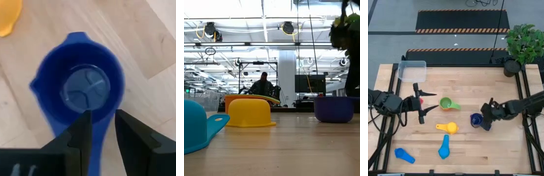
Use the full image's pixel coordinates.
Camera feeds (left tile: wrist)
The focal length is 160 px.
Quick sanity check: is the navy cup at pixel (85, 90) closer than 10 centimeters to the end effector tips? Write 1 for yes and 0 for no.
1
